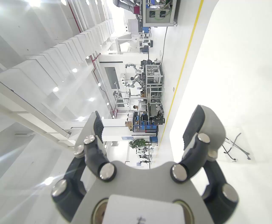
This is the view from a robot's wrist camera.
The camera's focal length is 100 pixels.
From the lens, the spot at pixel (x=80, y=95) is about 502 centimetres away.
The picture puts the spot at pixel (x=89, y=208) at a depth of 5 centimetres.
The spot at pixel (x=182, y=41) lies at roughly 230 centimetres from the camera.
Depth comparison of the spot at pixel (x=223, y=154) and the spot at pixel (x=59, y=165): the farther is the spot at pixel (x=59, y=165).
